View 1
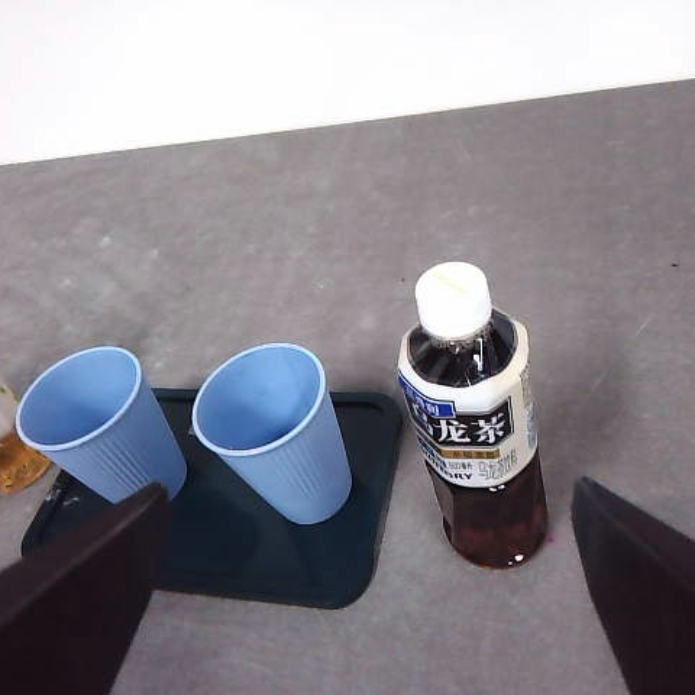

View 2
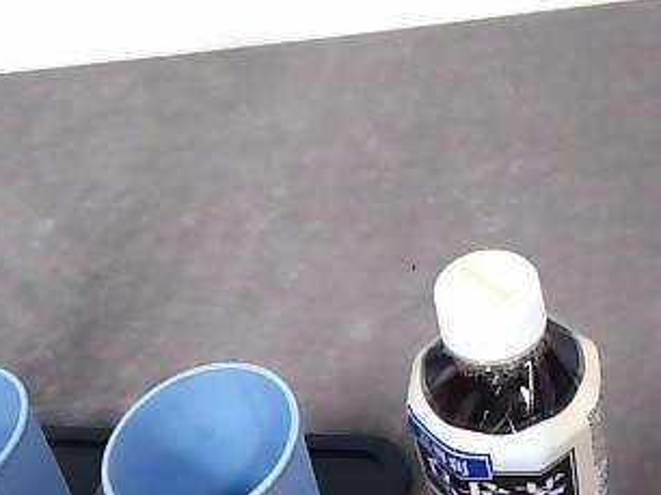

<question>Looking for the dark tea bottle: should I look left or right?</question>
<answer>right</answer>
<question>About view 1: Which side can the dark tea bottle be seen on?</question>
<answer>right</answer>
